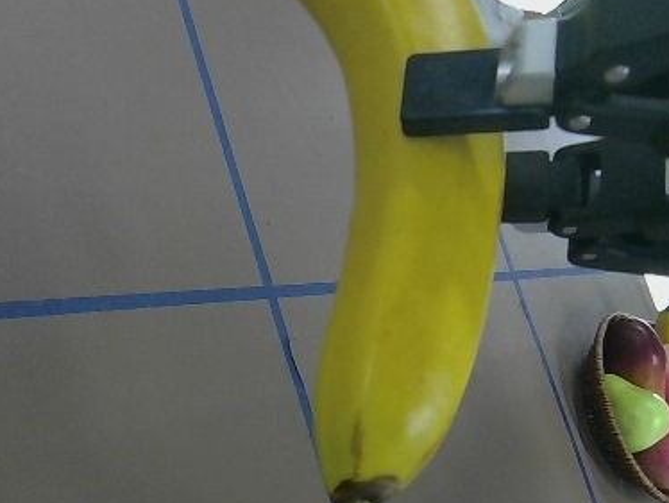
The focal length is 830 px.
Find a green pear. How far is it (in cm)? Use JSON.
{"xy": [641, 412], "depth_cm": 88.8}
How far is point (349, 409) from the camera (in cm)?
27.1
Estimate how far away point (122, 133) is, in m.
0.58
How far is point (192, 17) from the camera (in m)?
0.67
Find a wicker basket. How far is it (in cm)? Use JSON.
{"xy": [598, 409], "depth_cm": 91.7}
